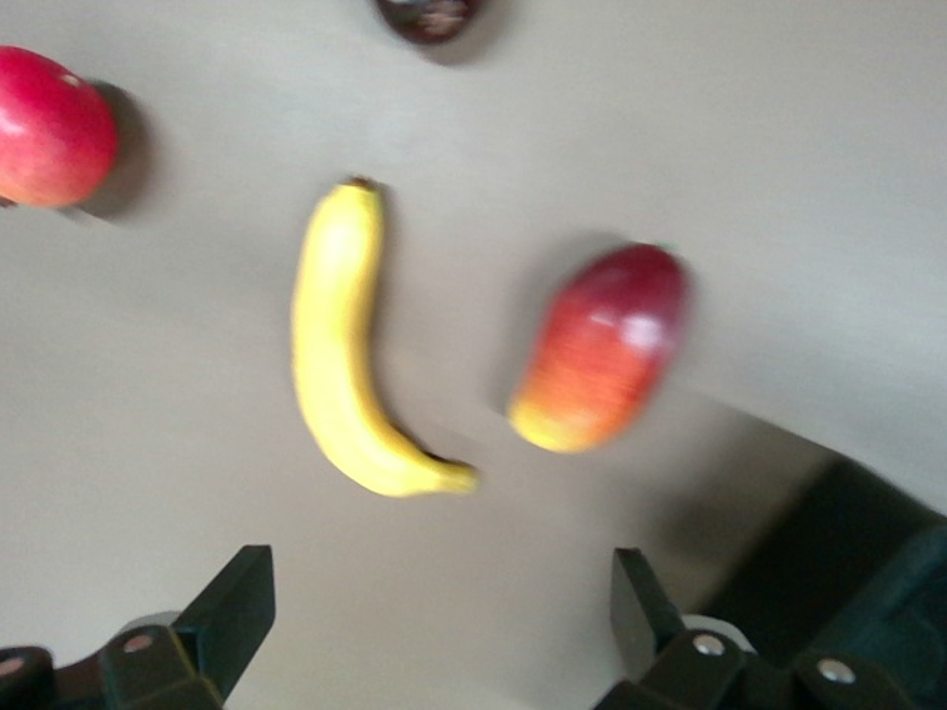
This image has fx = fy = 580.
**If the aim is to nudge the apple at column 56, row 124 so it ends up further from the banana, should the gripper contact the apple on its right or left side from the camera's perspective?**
right

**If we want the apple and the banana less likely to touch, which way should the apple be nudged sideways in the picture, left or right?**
left

